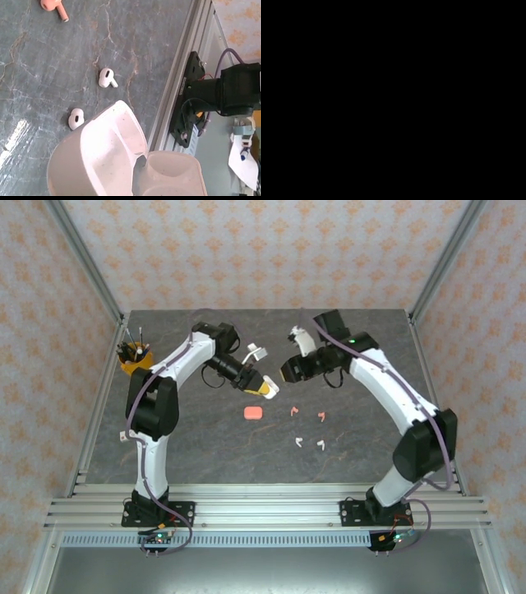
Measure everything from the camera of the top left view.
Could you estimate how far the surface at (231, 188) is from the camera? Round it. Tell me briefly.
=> The depth of the surface at (231, 188) is 0.75 m.
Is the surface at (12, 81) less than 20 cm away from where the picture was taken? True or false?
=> False
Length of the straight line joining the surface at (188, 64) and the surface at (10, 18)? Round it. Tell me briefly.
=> The surface at (10, 18) lies at a distance from the surface at (188, 64) of about 0.35 m.
